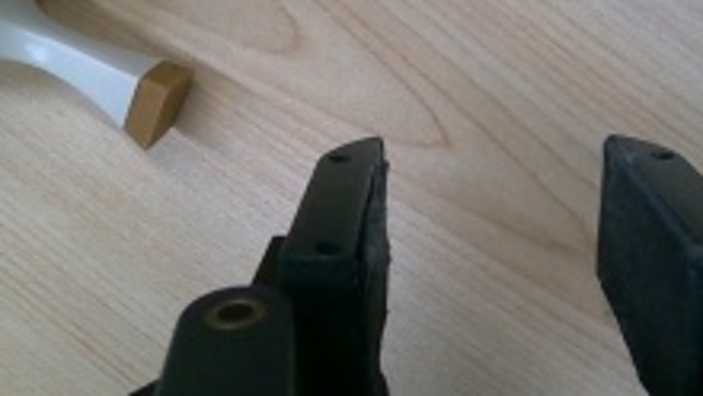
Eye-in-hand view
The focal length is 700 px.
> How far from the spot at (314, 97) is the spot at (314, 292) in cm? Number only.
8.8
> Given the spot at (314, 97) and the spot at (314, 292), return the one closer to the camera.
spot at (314, 292)
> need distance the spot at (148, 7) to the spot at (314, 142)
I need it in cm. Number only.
4.9
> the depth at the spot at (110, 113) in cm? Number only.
15.0
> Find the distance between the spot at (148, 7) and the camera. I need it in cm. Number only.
16.3
